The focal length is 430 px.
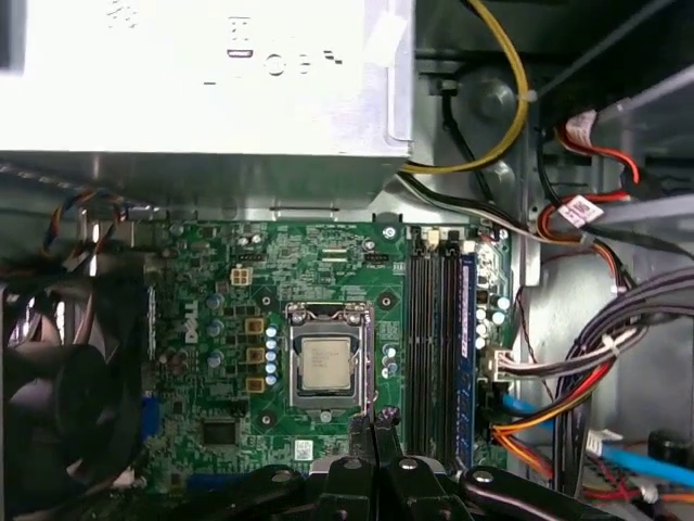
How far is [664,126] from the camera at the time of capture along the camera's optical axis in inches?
8.46

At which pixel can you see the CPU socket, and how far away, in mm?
(325, 365), 265 mm

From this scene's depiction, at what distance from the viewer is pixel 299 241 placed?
0.269 meters

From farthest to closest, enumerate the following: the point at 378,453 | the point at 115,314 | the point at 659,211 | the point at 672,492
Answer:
the point at 672,492, the point at 115,314, the point at 659,211, the point at 378,453

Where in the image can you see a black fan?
(54, 380)

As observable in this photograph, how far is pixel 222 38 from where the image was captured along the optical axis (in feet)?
0.410

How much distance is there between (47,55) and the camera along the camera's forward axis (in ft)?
0.403

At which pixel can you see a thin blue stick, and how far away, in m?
(466, 346), 0.250 m

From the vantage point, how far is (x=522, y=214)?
28.3 cm

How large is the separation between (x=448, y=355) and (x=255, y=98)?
7.83 inches

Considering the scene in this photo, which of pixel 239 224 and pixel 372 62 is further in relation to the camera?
pixel 239 224

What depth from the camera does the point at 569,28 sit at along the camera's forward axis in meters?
0.231

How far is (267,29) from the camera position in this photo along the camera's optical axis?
125 millimetres

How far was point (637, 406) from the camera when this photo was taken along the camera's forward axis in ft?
0.977

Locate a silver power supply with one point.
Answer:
[218,86]

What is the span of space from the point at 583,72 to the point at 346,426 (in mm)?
244

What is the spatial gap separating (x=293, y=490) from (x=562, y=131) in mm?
222

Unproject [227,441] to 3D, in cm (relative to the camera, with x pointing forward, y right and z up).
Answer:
(26.8, -7.4, -10.9)

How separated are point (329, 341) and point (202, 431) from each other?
0.098 m

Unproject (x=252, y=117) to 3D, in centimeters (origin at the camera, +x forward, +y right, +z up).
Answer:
(12.6, -2.7, 4.4)

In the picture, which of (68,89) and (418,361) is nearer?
(68,89)
